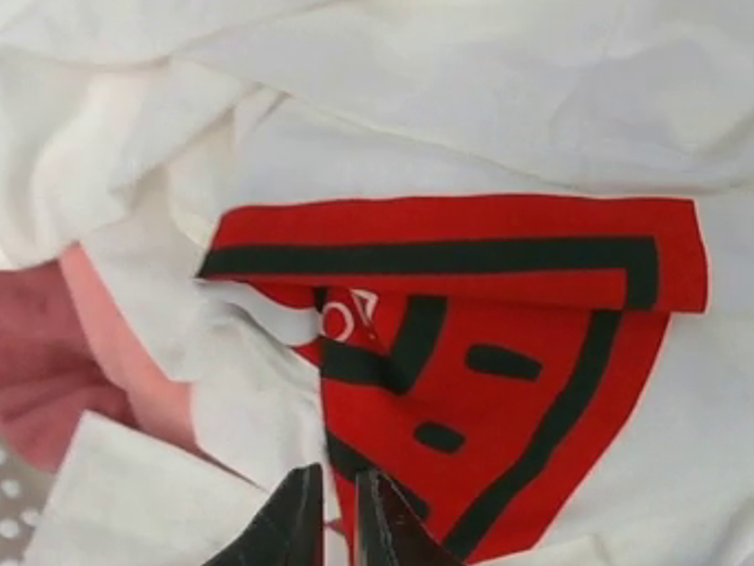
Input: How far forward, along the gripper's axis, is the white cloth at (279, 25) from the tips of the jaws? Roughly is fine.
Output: Approximately 11 centimeters
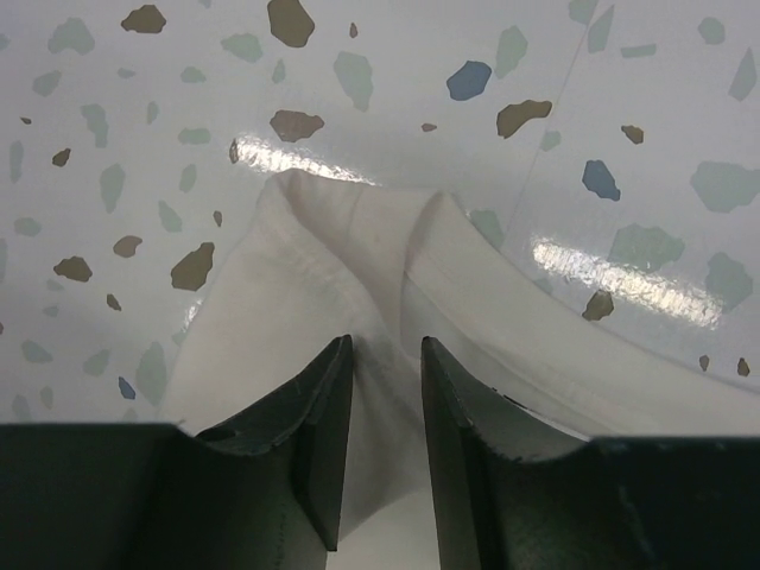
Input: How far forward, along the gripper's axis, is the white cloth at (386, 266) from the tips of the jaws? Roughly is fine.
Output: Approximately 3 centimeters
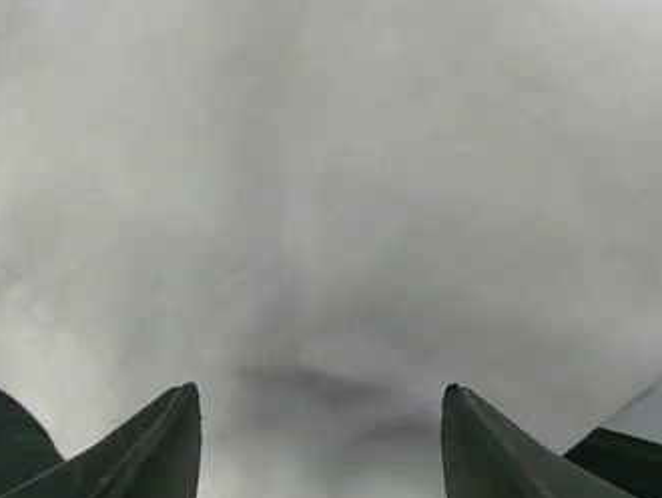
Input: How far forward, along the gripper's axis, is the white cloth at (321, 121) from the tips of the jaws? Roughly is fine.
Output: Approximately 4 centimeters
